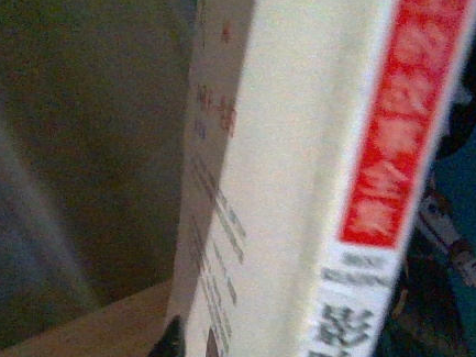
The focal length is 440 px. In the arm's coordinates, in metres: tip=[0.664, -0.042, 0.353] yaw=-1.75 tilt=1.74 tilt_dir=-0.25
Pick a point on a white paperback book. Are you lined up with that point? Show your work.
White paperback book: at (290, 190)
Spot straight below the gripper: (218, 332)
Gap right in the image ≈ 0.020 m
Gap up in the image ≈ -0.029 m, after correcting for the viewing angle (in raw pixels, the point is above the landing spot)
Image right, in the arm's axes = (cos(yaw), sin(yaw)) = (cos(-1.75), sin(-1.75)) = (-0.178, -0.984)
Image up, in the arm's axes = (-sin(yaw), cos(yaw)) = (0.984, -0.178)
Move = gap right * image right + gap up * image up = 0.020 * (-0.178, -0.984) + (-0.029) * (0.984, -0.178) = (-0.032, -0.015) m
Target = tip + move = (0.664, -0.042) + (-0.032, -0.015) = (0.632, -0.057) m
Distance to move = sqrt((-0.032)^2 + (-0.015)^2) = 0.035 m
Lined up (within 0.02 m)? 0.035 >= 0.02, so no
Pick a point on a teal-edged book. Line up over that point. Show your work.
Teal-edged book: at (461, 301)
Spot straight below the gripper: (218, 332)
Gap right in the image ≈ 0.060 m
Gap up in the image ≈ 0.012 m
Image right, in the arm's axes = (cos(yaw), sin(yaw)) = (cos(-1.75), sin(-1.75)) = (-0.178, -0.984)
Image up, in the arm's axes = (-sin(yaw), cos(yaw)) = (0.984, -0.178)
Move = gap right * image right + gap up * image up = 0.060 * (-0.178, -0.984) + 0.012 * (0.984, -0.178) = (0.001, -0.061) m
Target = tip + move = (0.664, -0.042) + (0.001, -0.061) = (0.665, -0.103) m
Distance to move = sqrt(0.001^2 + (-0.061)^2) = 0.061 m
Already lined up (within 0.02 m)? 0.061 >= 0.02, so no
